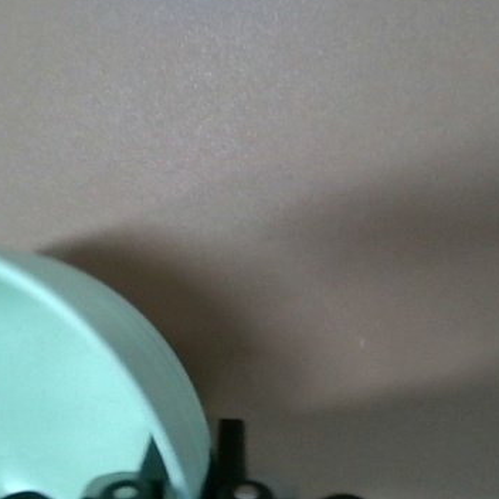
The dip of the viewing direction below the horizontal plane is 74°.
